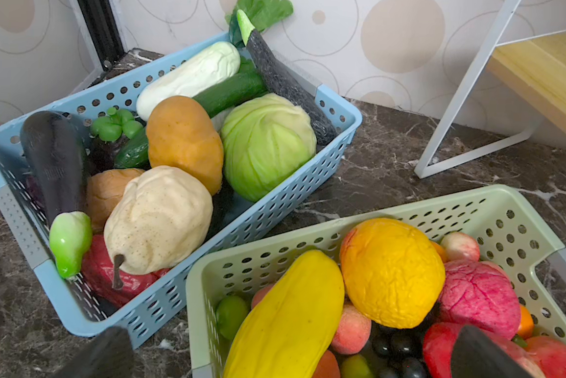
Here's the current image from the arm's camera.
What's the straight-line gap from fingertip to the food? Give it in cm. Looks like 14.3 cm.
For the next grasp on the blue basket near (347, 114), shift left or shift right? I'm going with right.
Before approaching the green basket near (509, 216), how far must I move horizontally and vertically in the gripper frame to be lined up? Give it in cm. It's 20.7 cm to the right and 9.1 cm down.
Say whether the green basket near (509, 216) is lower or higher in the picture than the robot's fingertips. In the picture, the green basket near (509, 216) appears higher than the robot's fingertips.
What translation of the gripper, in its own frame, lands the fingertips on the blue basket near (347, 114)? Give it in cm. The TCP reaches the blue basket near (347, 114) after a tool-frame translation of 6.6 cm to the right, 2.8 cm down and 27.0 cm forward.
